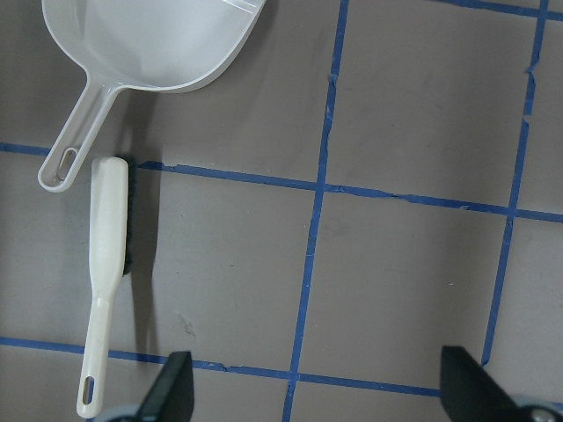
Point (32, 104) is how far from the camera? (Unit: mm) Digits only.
487
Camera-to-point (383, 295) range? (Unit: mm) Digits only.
507
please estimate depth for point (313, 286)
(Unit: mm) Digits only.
505
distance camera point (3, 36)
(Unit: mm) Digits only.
482
